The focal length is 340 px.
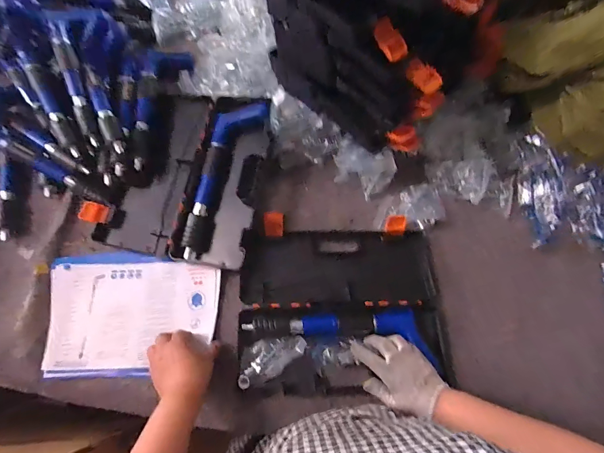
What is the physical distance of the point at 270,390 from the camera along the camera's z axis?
1.776 feet

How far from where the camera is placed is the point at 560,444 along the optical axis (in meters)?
0.375

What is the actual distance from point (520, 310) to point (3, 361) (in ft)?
2.875

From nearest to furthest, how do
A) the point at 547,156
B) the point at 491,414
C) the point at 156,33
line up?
the point at 491,414, the point at 547,156, the point at 156,33

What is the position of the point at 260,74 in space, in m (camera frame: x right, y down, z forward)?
(-0.088, -0.325, 0.737)

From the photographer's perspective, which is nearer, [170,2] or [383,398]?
[383,398]

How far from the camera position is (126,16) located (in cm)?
84.6

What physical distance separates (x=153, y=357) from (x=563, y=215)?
79.4 centimetres

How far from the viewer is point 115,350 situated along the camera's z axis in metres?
0.580

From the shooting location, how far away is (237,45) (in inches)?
30.17

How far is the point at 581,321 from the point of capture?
58.9 centimetres

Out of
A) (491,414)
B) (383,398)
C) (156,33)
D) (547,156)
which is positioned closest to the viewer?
(491,414)

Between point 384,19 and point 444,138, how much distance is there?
1.102ft

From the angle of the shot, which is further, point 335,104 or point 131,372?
point 335,104

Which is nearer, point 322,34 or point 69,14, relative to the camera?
point 322,34

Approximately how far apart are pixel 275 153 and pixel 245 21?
347mm

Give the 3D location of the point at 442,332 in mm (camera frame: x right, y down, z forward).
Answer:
(239, 180, 585)

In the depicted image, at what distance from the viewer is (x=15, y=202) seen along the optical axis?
2.201ft

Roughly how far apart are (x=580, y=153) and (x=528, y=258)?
0.860 ft

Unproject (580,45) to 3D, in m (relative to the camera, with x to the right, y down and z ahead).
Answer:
(0.505, -0.328, 0.625)

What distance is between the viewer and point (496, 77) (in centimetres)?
70.6

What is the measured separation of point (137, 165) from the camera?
0.641 metres

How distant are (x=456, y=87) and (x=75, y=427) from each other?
3.272 feet
